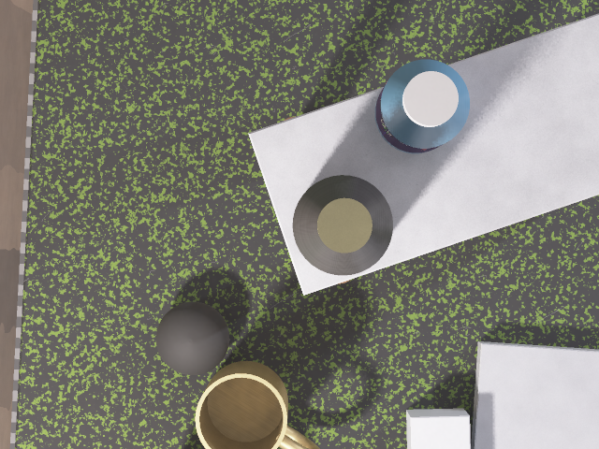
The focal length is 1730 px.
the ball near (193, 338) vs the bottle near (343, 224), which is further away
ball
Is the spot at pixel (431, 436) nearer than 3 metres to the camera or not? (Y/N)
Y
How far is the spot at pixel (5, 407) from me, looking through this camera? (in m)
2.24
